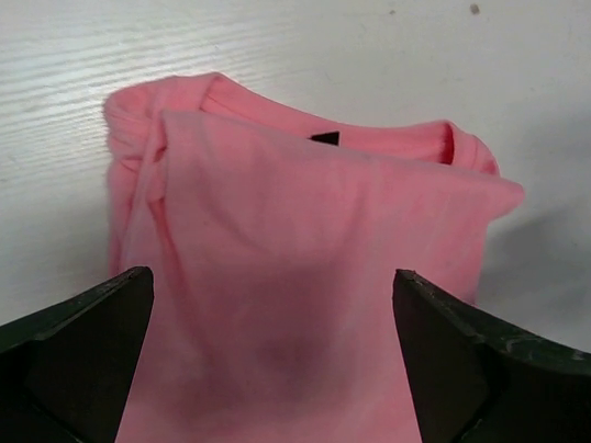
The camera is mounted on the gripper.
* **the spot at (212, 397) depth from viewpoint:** 219 millimetres
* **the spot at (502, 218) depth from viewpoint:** 289 millimetres
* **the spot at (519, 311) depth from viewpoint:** 306 millimetres
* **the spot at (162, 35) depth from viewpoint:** 206 millimetres
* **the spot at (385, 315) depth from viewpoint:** 236 millimetres
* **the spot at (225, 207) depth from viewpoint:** 205 millimetres
